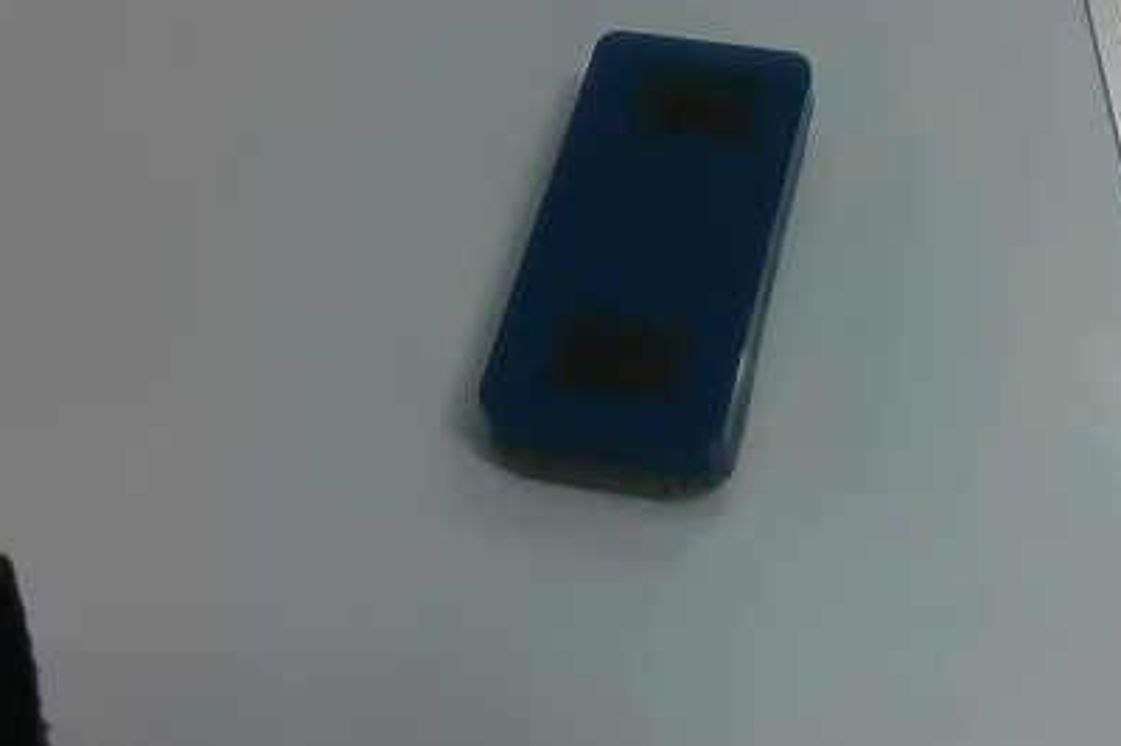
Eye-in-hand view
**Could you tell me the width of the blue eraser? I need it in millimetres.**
~59 millimetres

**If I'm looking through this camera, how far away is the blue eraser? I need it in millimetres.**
~381 millimetres

